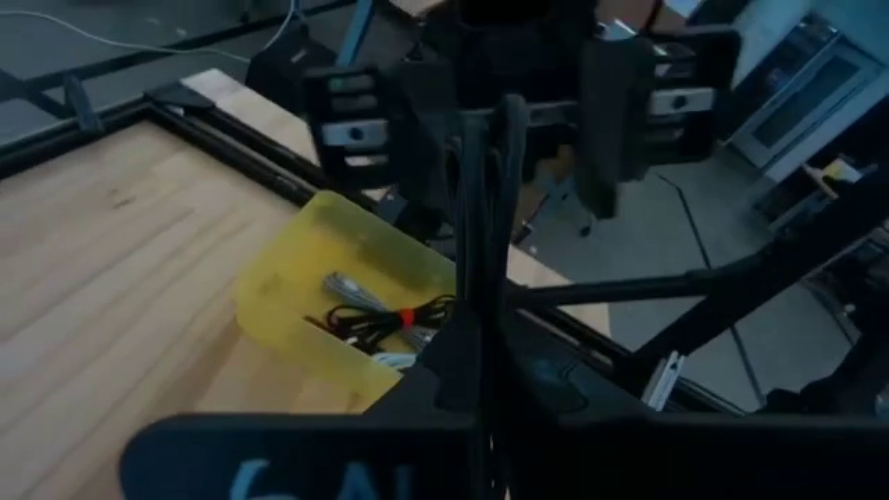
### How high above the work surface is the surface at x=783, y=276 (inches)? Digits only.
10.2

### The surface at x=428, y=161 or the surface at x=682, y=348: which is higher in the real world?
surface at x=428, y=161

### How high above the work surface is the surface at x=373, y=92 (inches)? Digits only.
12.4

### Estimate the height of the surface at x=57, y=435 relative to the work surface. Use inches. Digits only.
0.0

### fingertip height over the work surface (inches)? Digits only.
12.8

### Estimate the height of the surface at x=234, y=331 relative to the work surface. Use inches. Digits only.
0.0

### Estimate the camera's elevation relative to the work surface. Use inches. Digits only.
15.7

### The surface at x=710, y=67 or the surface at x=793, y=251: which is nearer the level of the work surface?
surface at x=793, y=251

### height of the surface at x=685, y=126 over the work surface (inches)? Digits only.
14.3

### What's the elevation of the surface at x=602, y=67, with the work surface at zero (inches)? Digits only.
14.6

